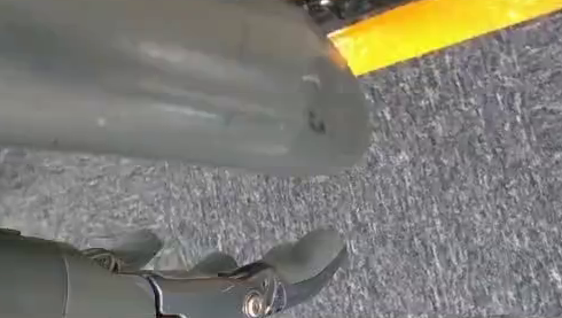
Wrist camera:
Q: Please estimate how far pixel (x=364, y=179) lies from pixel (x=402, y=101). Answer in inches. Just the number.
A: 3.9
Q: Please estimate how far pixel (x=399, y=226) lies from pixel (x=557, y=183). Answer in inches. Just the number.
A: 6.4
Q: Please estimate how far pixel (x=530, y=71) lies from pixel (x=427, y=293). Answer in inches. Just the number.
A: 10.3
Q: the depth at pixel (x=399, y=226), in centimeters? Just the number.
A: 60.9
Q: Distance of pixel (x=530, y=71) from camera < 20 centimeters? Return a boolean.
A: False
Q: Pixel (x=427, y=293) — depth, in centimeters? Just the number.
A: 59.7
